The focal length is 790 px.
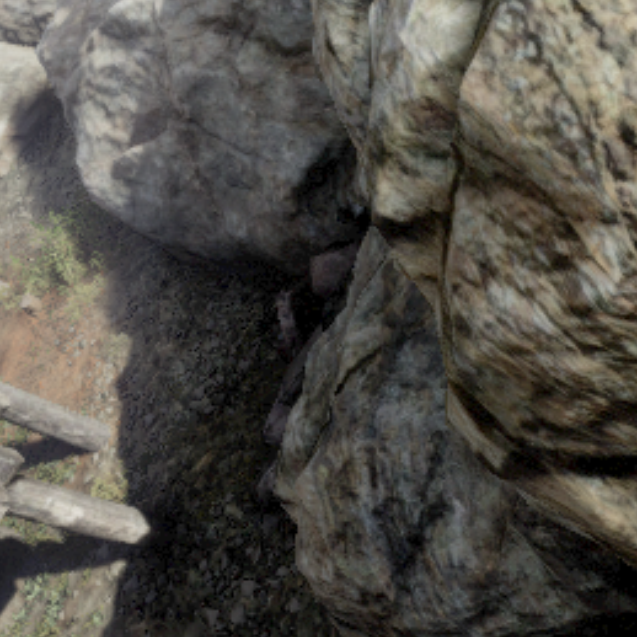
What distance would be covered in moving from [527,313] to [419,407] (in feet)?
13.1

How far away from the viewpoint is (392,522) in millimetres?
5192

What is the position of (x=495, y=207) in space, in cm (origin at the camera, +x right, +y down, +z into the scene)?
(32, -19, 136)

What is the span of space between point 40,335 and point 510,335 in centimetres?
1398

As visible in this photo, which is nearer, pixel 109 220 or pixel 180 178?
pixel 180 178

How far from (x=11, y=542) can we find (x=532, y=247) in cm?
1236

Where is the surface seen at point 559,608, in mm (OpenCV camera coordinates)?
(1377, 1661, 4239)

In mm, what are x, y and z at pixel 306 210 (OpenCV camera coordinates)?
(-49, -1303, 9950)

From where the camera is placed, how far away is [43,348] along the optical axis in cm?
1435

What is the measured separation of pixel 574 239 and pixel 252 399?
9.65m

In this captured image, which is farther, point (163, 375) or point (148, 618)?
point (163, 375)

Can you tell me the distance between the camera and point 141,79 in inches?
446

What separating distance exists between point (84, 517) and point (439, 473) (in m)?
5.94

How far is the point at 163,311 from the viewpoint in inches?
501

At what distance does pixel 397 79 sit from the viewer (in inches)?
63.9

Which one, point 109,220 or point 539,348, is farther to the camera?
point 109,220

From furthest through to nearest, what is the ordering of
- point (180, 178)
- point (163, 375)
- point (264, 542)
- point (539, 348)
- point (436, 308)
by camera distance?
point (163, 375) → point (180, 178) → point (264, 542) → point (436, 308) → point (539, 348)

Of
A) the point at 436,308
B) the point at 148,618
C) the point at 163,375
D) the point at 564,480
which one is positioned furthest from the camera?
the point at 163,375

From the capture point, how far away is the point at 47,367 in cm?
1395

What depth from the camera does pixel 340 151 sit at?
31.0 feet

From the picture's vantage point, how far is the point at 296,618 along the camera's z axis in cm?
882

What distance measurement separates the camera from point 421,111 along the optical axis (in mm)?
1537

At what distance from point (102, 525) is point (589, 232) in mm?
9461
